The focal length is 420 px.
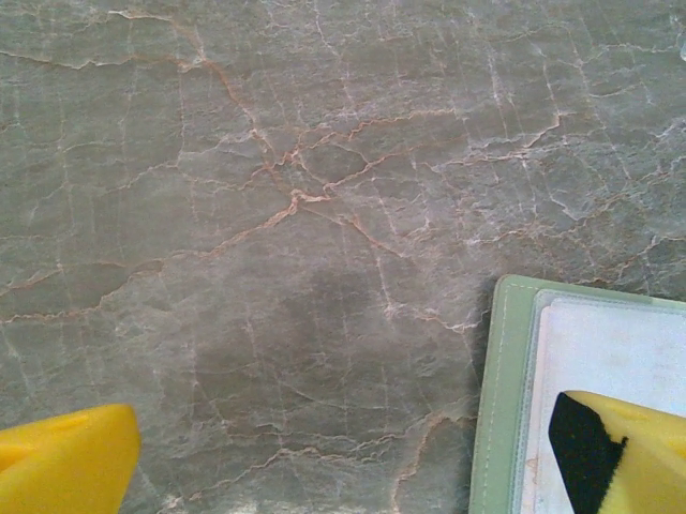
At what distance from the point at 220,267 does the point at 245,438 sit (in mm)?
61

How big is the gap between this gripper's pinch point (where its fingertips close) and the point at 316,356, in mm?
57

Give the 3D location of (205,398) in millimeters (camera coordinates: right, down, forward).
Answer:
(-47, 50, 148)

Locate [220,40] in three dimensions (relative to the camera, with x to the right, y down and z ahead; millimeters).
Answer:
(-46, -85, 163)

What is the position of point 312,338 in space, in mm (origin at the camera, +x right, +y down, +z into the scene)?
(-9, 29, 151)

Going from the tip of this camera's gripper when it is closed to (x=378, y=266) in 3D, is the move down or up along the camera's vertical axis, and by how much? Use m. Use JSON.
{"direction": "up", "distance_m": 0.032}

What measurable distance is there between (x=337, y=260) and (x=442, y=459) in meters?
0.08

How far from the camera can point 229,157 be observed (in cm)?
15.8

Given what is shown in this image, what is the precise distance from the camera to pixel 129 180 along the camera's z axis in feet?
0.51

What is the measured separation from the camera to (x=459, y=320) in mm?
153

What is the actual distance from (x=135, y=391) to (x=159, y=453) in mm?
23

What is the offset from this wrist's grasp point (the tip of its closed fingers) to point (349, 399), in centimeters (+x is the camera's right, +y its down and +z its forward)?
(0.3, 1.5, 5.5)

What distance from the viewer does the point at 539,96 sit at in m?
0.16

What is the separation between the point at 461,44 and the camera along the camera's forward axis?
0.17m

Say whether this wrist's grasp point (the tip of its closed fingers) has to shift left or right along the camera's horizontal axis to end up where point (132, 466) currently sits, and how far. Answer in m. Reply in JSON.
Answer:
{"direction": "left", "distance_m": 0.047}

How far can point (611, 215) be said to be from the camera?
15.9cm

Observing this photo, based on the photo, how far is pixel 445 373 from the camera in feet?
0.49

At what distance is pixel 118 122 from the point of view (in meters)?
0.16

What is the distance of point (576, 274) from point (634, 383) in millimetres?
41

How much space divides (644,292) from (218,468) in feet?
0.55

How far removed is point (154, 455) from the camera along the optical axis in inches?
5.71

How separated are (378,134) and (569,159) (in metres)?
0.07
